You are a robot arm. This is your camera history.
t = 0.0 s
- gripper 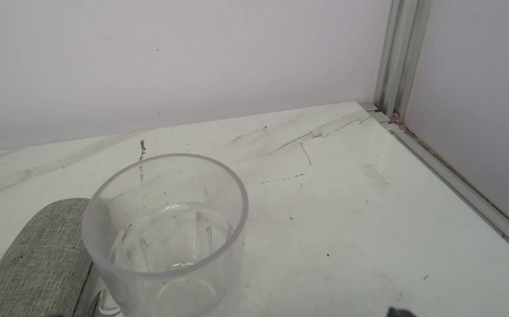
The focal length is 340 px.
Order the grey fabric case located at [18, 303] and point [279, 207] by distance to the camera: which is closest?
the grey fabric case located at [18, 303]
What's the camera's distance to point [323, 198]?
12.2 inches
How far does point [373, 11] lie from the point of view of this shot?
16.2 inches
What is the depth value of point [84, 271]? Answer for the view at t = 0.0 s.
8.3 inches
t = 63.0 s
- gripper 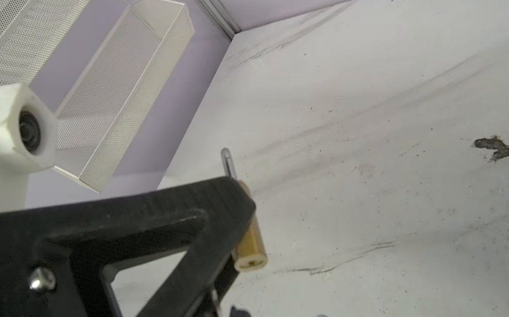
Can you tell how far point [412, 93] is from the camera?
17.2 inches
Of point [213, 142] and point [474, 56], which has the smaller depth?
point [474, 56]
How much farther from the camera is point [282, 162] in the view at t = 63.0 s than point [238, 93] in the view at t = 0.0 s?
3.3 inches
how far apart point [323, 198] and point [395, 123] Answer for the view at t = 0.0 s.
7.3 inches
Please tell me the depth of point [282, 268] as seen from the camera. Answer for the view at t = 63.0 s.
16.5 inches
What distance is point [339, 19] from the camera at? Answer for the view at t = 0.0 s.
16.0 inches
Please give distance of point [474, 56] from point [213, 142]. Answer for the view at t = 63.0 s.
16.0 inches
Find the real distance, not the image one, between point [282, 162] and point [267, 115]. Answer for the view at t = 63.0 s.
4.1 inches
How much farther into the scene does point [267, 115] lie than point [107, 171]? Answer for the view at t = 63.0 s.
3.3 inches
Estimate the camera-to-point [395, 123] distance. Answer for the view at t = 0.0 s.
17.1 inches
